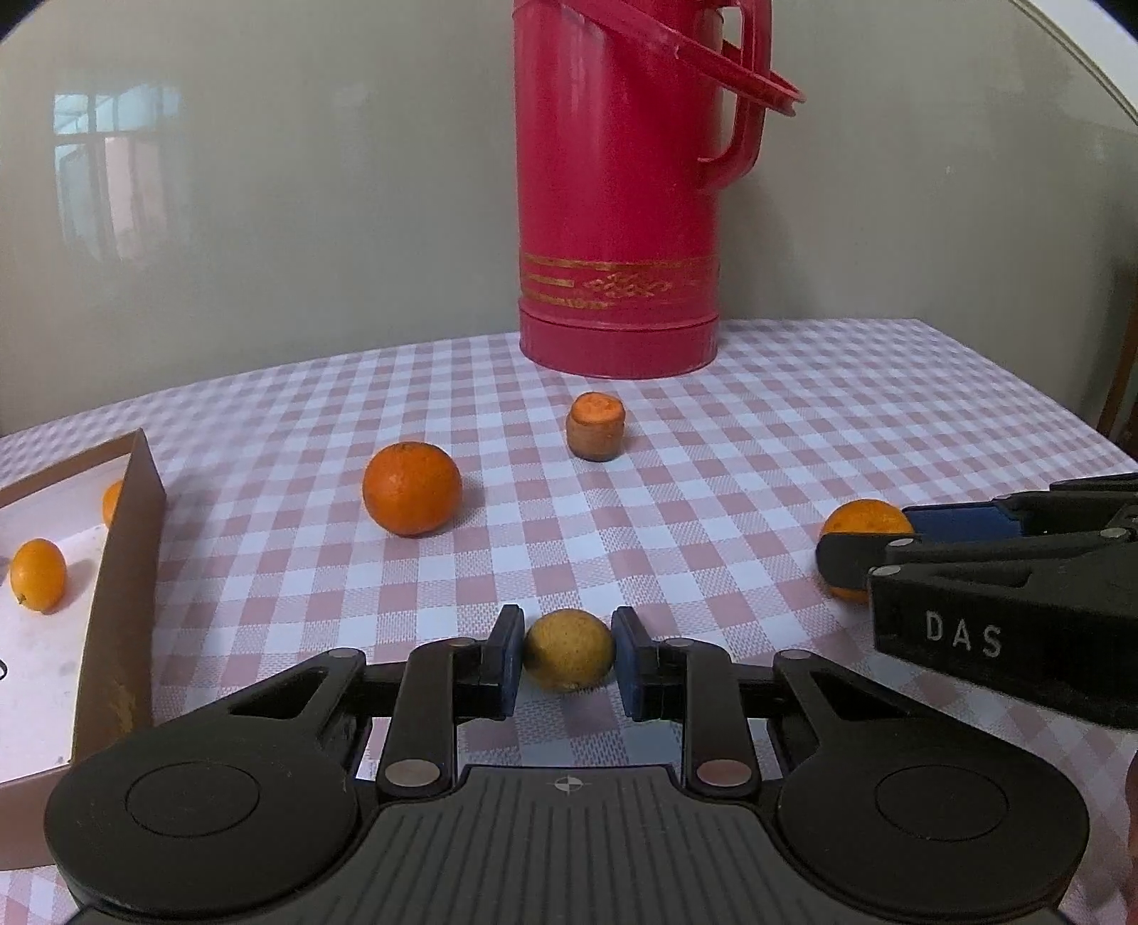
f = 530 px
Grasp planning: width of the short orange-topped stub at (x=596, y=425) in cm?
Answer:
Roughly 2.9 cm.
Could you check which is nearer to the camera, the short orange-topped stub at (x=596, y=425) or the brown box at (x=121, y=570)?
Answer:
The brown box.
Distance from camera: which is greater, the small yellow-brown fruit at (x=570, y=652) or the tall red thermos at (x=619, y=186)?
Answer:
The tall red thermos.
